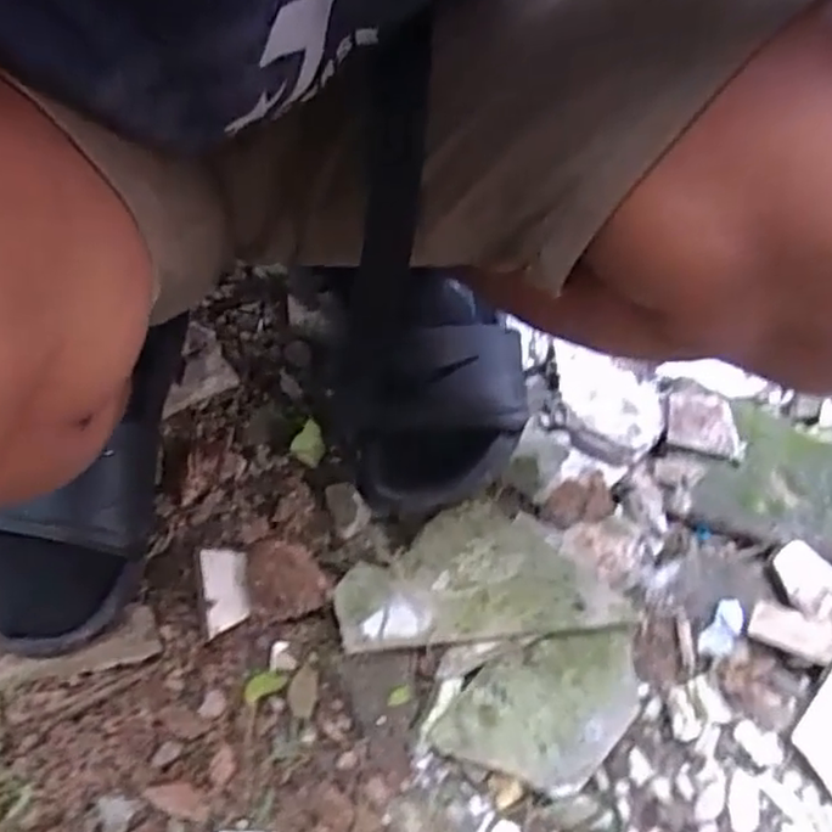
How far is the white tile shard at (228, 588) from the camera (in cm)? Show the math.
Endpoints: (214, 548), (223, 634)
True size: about 5.6 cm
Apparent size = sqrt((223 - 214)^2 + (634 - 548)^2) = 86 px
Focal length: about 800 px
Distance from the camera = focal length * true size / apparent size = 800 * 5.6 / 86 = 52.1 cm
